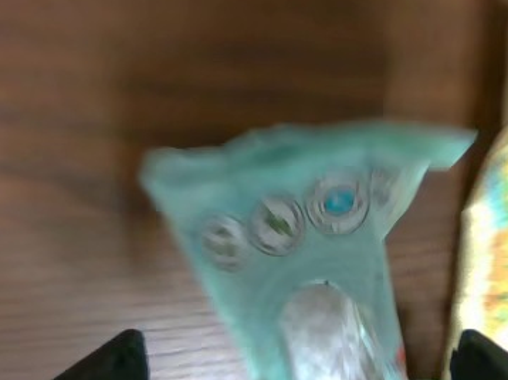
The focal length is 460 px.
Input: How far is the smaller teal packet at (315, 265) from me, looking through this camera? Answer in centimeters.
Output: 10.9 centimetres
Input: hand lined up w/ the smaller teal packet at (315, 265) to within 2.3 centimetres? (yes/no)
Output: yes
